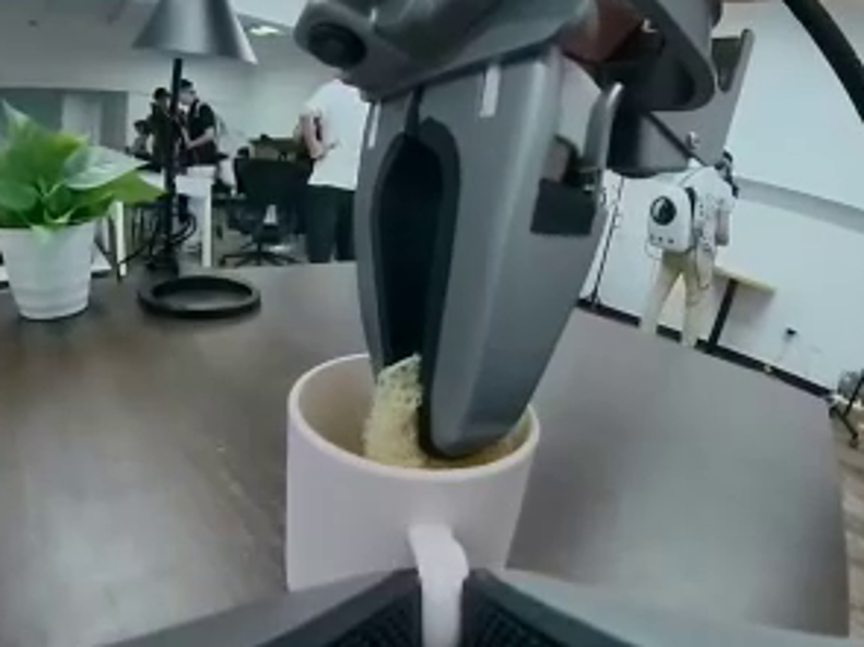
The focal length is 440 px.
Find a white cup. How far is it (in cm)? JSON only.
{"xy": [358, 516], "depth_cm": 11.8}
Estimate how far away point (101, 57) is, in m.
3.097
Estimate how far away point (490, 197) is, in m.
0.092
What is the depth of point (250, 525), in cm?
19.5
